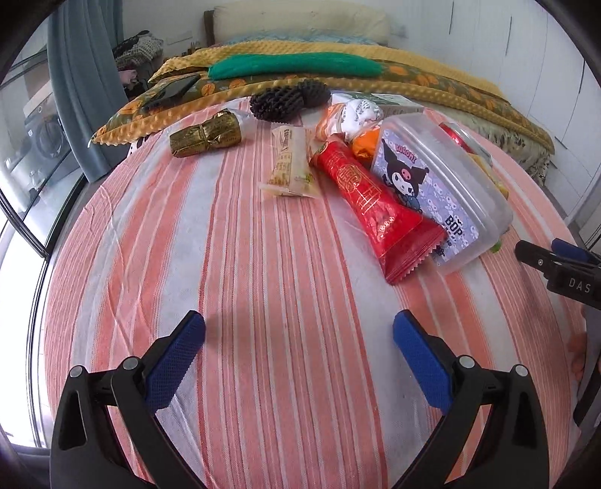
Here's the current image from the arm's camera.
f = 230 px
| the pale wrapper depth value | 15.8 cm |
| nearest to cam (the point at (225,375)|the point at (152,204)) | The point at (225,375) |
